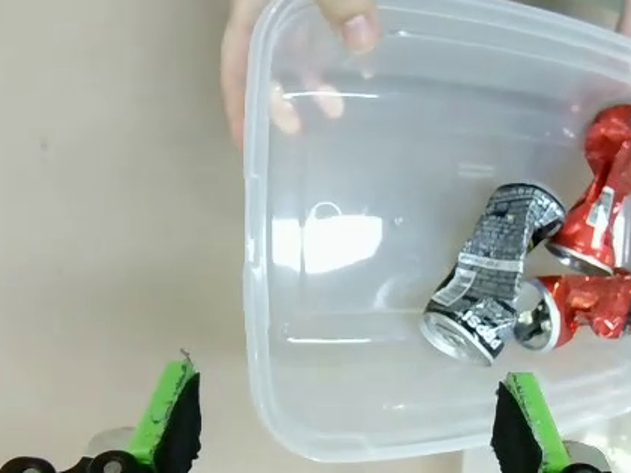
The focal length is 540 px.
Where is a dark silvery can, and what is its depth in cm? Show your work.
Location: (469, 317)
Endpoints: (448, 355), (545, 190)
Apparent span = √((545 − 448)² + (355 − 190)²) = 191 px
Physical span ≈ 11.7 cm
Depth = focal length × physical span / apparent span = 540 × 11.7 / 191 = 33.1 cm
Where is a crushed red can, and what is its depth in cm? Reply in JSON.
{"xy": [622, 144], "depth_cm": 32.8}
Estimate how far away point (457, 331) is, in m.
0.306
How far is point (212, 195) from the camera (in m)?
0.395
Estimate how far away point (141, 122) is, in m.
0.380
